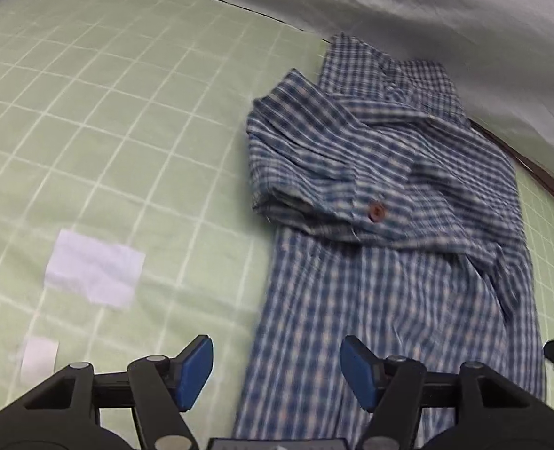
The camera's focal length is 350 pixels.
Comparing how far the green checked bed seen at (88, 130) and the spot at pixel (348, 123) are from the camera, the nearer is the green checked bed seen at (88, 130).
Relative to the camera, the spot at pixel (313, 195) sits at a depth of 22cm.
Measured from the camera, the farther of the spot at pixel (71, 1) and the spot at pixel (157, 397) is the spot at pixel (71, 1).
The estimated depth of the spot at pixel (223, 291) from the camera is 21cm.
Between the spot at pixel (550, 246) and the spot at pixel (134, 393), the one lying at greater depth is the spot at pixel (550, 246).
